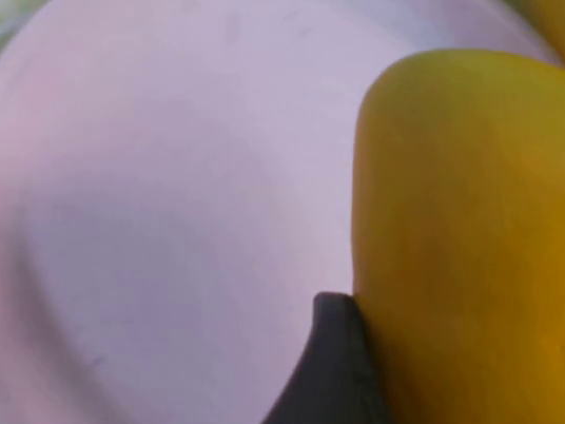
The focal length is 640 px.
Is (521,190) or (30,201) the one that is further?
(30,201)

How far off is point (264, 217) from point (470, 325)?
114 millimetres

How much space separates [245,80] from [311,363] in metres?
0.12

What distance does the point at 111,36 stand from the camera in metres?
0.19

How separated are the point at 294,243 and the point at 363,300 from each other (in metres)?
0.09

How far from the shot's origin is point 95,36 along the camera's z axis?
0.19 meters

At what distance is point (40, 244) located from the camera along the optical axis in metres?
0.19

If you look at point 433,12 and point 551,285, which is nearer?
point 551,285

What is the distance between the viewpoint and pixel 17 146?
18.6cm

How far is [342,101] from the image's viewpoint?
19.6 cm

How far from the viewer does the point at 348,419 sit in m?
0.07

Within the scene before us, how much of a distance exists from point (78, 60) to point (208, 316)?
85 mm

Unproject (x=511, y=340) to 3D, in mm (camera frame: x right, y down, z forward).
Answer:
(29, 16, 82)

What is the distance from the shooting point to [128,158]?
194 millimetres

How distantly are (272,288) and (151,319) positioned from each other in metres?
0.04

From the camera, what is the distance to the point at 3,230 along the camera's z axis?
185 millimetres

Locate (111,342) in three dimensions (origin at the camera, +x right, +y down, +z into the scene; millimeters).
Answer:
(-51, 39, 192)

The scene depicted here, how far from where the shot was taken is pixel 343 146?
196 millimetres

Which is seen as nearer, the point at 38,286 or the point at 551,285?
the point at 551,285

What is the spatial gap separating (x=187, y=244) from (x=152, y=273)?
0.045 feet

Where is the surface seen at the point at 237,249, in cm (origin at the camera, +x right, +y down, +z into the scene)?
(-1.4, 1.1, 19.4)
